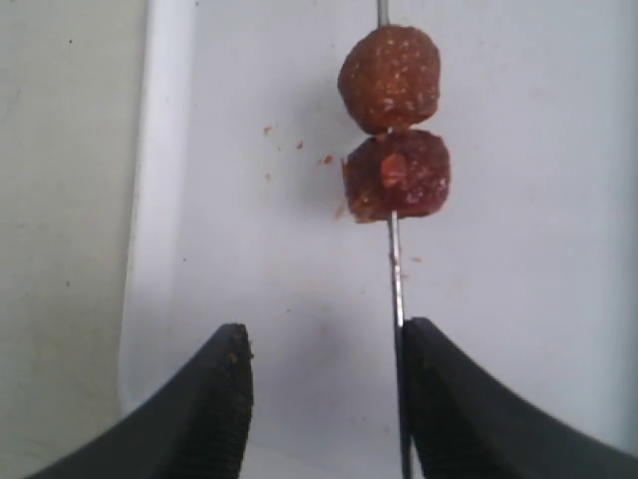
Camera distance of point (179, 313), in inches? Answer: Close to 7.8 in.
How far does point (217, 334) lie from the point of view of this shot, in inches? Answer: Around 4.3 in.
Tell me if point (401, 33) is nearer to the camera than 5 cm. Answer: no
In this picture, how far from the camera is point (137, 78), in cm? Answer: Estimated at 22.6 cm.
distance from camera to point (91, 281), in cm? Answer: I'd estimate 23.3 cm.
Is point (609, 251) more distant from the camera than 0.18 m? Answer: no
